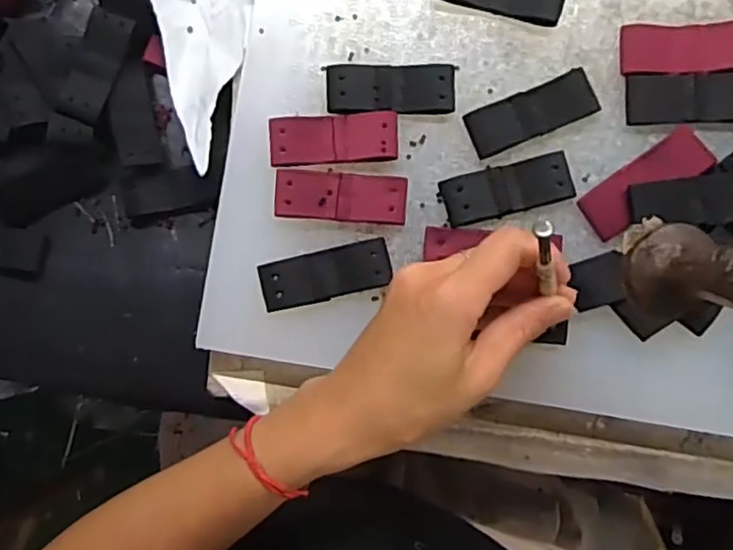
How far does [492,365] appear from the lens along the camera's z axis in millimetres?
292

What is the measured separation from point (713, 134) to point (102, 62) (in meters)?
0.337

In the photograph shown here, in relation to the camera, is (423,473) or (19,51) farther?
(423,473)

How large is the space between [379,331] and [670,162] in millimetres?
174

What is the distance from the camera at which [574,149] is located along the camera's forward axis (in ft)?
1.153

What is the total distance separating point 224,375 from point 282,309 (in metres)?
0.056

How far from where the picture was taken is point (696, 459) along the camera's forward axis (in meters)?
0.364

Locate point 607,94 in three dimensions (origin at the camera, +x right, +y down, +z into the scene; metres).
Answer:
(0.125, -0.094, 0.351)

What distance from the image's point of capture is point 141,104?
0.384 meters

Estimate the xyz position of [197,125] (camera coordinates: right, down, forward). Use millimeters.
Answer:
(-99, -88, 380)

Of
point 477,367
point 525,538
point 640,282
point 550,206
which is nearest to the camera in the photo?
point 640,282

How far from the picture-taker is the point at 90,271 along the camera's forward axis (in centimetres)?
38.7

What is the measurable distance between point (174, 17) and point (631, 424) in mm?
346

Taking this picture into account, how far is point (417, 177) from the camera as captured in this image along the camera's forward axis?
0.349m

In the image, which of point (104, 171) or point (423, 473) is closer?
point (104, 171)

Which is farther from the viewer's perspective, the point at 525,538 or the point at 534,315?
the point at 525,538

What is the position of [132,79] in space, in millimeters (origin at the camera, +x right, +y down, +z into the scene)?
(-139, -116, 383)

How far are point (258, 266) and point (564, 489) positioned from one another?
29.6 centimetres

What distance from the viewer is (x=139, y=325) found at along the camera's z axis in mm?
387

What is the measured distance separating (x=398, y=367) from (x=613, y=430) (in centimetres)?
14.9

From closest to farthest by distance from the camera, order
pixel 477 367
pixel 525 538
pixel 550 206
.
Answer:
pixel 477 367 < pixel 550 206 < pixel 525 538

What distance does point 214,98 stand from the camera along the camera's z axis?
1.226ft

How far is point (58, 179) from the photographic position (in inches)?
15.31
